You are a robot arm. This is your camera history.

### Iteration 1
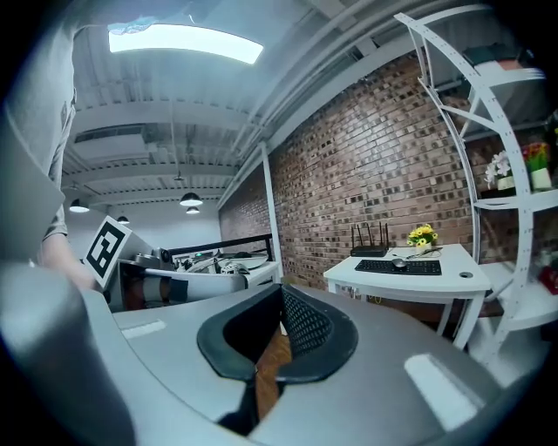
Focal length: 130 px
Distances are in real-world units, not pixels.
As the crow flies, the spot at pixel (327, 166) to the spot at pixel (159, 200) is 5.1m.
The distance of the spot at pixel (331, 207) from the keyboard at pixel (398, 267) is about 0.9m.

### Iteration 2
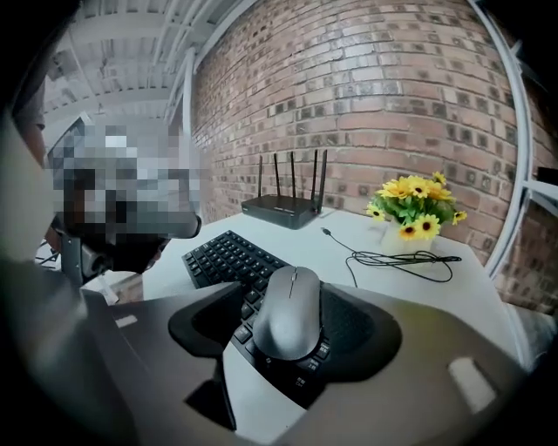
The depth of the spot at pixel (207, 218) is 1.6m.
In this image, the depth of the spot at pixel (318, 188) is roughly 0.5m.
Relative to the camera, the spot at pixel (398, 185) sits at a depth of 0.2m.
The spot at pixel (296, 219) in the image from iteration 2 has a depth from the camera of 0.3m.
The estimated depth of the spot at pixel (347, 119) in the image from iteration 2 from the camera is 0.4m.
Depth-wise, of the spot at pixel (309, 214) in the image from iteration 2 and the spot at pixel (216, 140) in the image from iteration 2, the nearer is the spot at pixel (309, 214) in the image from iteration 2.
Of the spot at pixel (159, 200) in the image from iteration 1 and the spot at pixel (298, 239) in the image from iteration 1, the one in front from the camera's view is the spot at pixel (298, 239) in the image from iteration 1.
